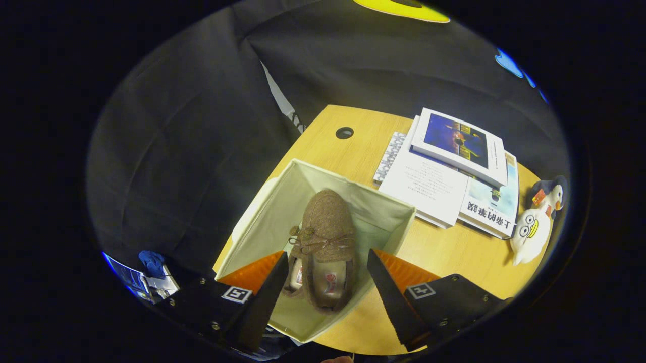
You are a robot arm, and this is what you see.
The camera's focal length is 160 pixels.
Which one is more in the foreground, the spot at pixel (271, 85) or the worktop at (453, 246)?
the worktop at (453, 246)
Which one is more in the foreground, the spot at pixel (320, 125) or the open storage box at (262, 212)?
the open storage box at (262, 212)
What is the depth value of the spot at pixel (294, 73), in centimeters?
47.6 cm
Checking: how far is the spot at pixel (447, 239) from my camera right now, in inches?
10.0 in
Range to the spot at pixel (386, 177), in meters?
0.292 m
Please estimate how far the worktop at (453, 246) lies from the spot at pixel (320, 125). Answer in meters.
0.573 m
